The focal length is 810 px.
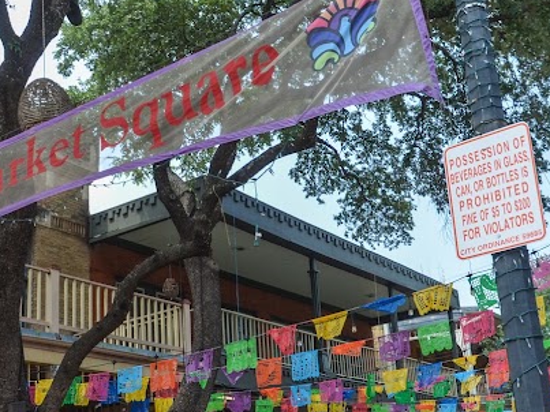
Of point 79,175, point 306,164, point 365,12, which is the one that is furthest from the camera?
point 306,164

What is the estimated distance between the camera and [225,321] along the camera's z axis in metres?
18.5

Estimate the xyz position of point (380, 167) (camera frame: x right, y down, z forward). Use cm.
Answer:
(202, -74, 1553)

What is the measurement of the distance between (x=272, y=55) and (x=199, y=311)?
7.02 metres

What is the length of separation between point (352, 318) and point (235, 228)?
8.71m

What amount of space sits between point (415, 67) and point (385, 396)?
16134 mm

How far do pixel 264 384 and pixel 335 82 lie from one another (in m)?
10.7

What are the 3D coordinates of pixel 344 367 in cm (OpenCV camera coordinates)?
(178, 413, 2045)

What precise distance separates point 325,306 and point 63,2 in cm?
1716

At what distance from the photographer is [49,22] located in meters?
10.4

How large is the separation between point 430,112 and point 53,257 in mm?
8506

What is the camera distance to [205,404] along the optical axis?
38.1 ft

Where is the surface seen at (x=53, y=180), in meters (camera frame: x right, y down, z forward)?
(-1.77, -0.20, 6.69)

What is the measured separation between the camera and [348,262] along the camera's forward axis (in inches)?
842

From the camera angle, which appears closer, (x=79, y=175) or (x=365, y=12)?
(x=365, y=12)

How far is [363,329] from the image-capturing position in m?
27.4

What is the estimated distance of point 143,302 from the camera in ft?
51.6

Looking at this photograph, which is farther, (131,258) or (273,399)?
(131,258)

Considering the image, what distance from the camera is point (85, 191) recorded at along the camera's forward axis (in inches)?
756

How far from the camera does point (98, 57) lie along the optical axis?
14.7 m

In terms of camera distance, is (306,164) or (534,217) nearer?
(534,217)

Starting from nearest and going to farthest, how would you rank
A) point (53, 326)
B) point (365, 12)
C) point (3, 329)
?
point (365, 12)
point (3, 329)
point (53, 326)

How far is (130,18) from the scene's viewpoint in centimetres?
1375
